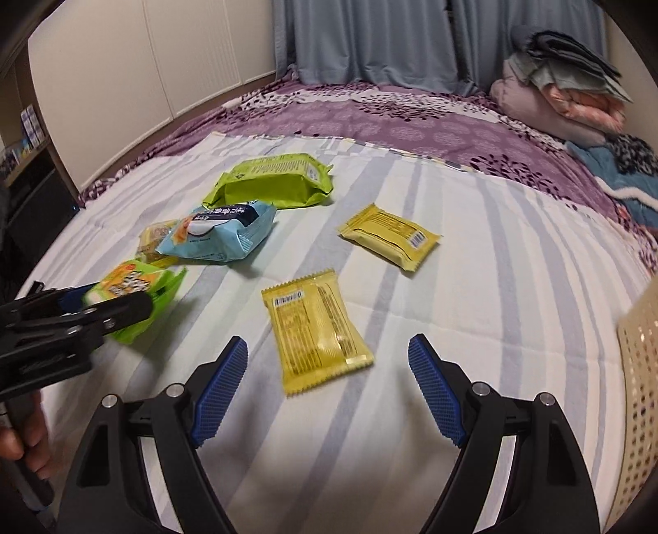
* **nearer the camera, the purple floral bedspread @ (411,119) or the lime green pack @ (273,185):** The lime green pack.
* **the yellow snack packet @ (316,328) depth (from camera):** 15.1 centimeters.
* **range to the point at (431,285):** 17.9 centimeters.
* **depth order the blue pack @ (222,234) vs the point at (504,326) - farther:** The blue pack @ (222,234).
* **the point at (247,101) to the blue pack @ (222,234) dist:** 110.0 centimeters.
